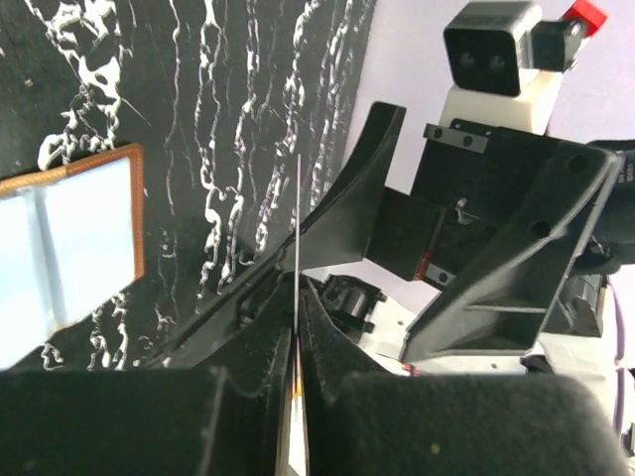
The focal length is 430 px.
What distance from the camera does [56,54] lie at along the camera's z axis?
20.3 centimetres

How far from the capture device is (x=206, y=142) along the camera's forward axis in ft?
1.14

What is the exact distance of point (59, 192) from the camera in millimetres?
220

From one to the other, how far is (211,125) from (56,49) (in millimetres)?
148

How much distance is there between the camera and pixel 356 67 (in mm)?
634

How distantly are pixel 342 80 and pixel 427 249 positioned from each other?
0.41 metres

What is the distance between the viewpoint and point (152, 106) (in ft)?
0.90

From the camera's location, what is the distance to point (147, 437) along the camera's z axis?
0.03 metres

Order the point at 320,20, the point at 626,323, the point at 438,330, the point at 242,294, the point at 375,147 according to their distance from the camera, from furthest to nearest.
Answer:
the point at 626,323 > the point at 242,294 > the point at 320,20 > the point at 375,147 > the point at 438,330

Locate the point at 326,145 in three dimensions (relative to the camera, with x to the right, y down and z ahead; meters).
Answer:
(0.013, -0.136, 0.631)

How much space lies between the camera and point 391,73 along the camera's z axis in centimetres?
70.6

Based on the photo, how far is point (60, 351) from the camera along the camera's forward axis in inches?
10.69

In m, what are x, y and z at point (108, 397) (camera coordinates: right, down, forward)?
(-0.016, 0.012, 0.031)

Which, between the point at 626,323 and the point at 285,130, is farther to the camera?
the point at 626,323

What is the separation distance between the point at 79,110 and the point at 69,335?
147 mm

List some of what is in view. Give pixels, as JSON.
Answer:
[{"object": "thin credit card", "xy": [299, 223]}]

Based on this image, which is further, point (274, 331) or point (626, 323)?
point (626, 323)

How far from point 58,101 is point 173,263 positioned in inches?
6.83
